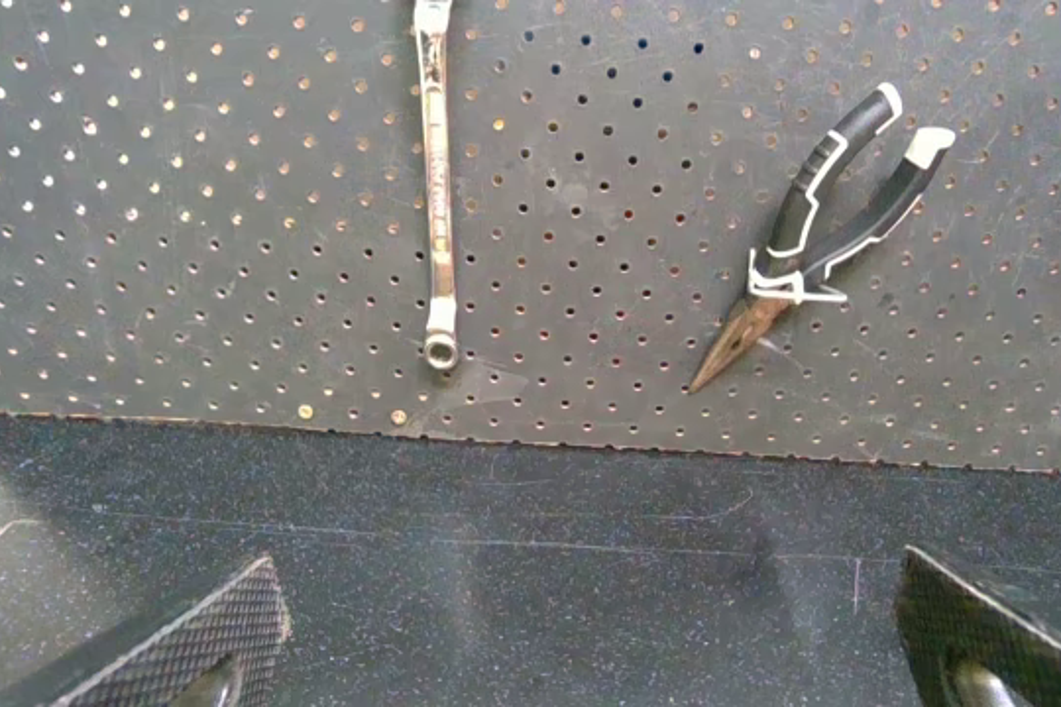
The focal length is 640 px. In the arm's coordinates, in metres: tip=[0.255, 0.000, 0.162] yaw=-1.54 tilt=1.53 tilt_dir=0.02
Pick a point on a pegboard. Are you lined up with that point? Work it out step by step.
Pegboard: at (193, 234)
Spot straight below the gripper: below the image
Error right in the image ≈ -0.204 m
Error up in the image ≈ 0.228 m
Image right, in the arm's axes = (cos(yaw), sin(yaw)) = (cos(-1.54), sin(-1.54)) = (0.031, -1.000)
Image up, in the arm's axes = (-sin(yaw), cos(yaw)) = (1.000, 0.031)
Move = error right × image right + error up × image up = -0.204 × (0.031, -1.000) + 0.228 × (1.000, 0.031) = (0.222, 0.211) m
Goal = tip + move = (0.255, 0.000) + (0.222, 0.211) = (0.477, 0.211) m
Length of the move = √(0.222² + 0.211²) = 0.306 m
Lined up (within 0.02 m)? 0.306 ≥ 0.02, so no
